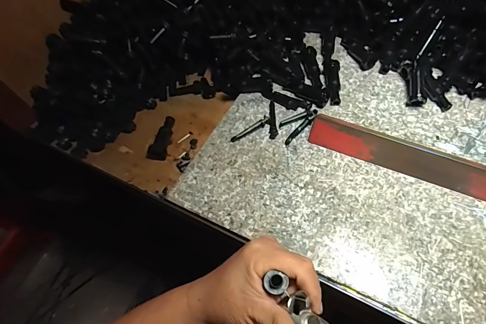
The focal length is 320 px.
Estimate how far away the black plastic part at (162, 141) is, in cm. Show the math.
Endpoints: (169, 116), (154, 160)
Physical size ≈ 6.5 cm
Apparent size = √((169 − 154)² + (160 − 116)²) = 46 px
Distance from the camera = focal length × physical size / apparent size = 320 × 6.5 / 46 = 45.2 cm
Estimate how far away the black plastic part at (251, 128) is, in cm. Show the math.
Endpoints: (230, 141), (268, 117)
Physical size ≈ 5.9 cm
Apparent size = √((268 − 230)² + (141 − 117)²) = 45 px
Distance from the camera = focal length × physical size / apparent size = 320 × 5.9 / 45 = 42.0 cm
